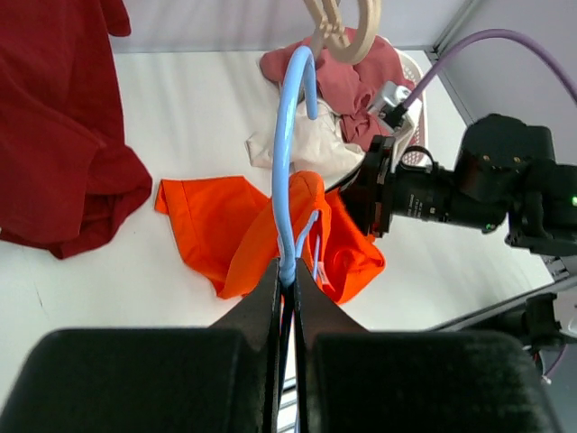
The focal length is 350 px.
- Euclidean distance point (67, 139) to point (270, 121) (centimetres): 44.0
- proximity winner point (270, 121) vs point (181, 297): point (181, 297)
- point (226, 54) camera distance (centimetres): 80.4
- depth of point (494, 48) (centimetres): 91.9
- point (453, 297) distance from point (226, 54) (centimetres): 71.9
